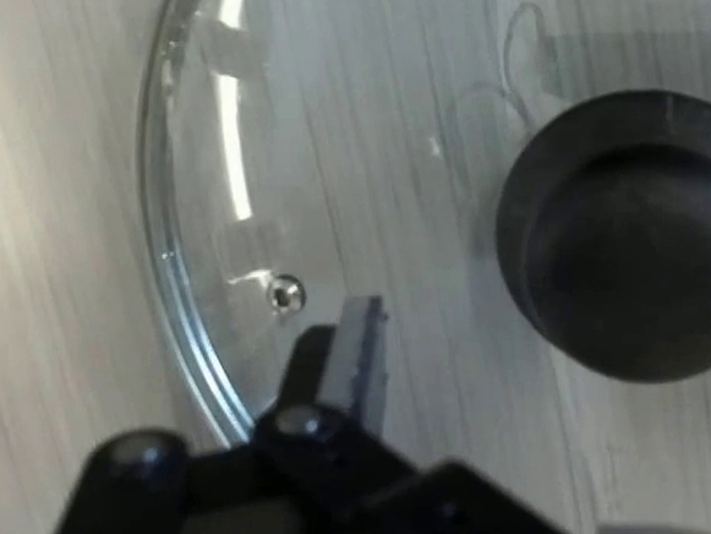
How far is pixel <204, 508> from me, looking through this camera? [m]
0.111 metres
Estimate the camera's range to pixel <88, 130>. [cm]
24.2 centimetres
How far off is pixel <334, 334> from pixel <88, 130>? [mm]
124 millimetres
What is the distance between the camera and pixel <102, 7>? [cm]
23.1 centimetres
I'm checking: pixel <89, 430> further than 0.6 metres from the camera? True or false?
false
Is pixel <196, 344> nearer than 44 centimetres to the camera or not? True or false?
true
